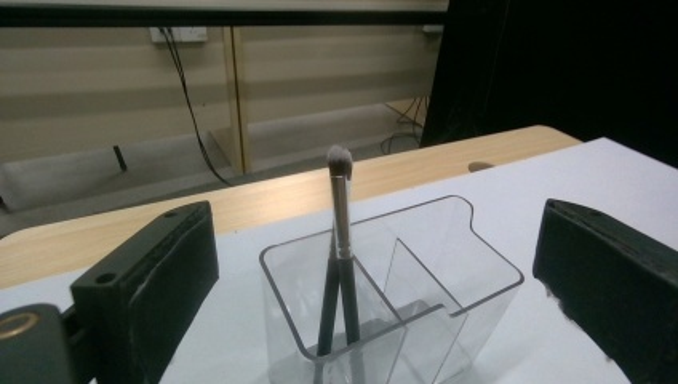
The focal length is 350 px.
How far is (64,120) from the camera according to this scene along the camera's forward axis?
1105 mm

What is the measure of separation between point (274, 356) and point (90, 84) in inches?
49.48

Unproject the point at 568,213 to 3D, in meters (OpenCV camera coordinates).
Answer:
(0.056, 0.005, 0.084)

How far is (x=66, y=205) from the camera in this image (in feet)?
4.499

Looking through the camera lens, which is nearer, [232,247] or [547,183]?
[232,247]

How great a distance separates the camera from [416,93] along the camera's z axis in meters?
1.878

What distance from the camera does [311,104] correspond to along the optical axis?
5.184 feet

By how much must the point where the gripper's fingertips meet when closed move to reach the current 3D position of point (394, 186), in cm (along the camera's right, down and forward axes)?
(5.9, -1.5, 32.4)

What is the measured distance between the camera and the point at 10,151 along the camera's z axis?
42.42 inches

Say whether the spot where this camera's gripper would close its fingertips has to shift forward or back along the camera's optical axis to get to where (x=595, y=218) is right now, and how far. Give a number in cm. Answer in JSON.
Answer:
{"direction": "back", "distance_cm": 3.3}

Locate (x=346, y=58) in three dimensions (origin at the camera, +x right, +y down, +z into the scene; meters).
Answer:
(0.028, -0.595, 1.542)

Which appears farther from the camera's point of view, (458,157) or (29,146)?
(29,146)

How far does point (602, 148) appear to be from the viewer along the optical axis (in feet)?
1.751

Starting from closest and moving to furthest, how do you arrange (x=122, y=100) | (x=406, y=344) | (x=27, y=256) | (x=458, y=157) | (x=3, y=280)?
(x=406, y=344)
(x=3, y=280)
(x=27, y=256)
(x=458, y=157)
(x=122, y=100)

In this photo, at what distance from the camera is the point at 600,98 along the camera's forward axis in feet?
3.407

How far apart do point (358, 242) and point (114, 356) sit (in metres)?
0.140

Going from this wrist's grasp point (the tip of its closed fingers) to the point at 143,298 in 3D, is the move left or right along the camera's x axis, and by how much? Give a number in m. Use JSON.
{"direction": "left", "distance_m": 0.045}

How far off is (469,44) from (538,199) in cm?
107.2

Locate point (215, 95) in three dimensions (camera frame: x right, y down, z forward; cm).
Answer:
(-47.5, -36.9, 131.8)

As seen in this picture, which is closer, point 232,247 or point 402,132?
point 232,247

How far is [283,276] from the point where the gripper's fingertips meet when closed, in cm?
7.2

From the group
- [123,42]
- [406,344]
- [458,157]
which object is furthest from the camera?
[123,42]

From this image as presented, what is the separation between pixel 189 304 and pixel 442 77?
142.5cm

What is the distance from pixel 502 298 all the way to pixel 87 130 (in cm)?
137.2

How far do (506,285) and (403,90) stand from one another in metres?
1.750

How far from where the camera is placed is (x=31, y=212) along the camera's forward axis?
4.363 feet

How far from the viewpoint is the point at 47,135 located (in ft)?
3.618
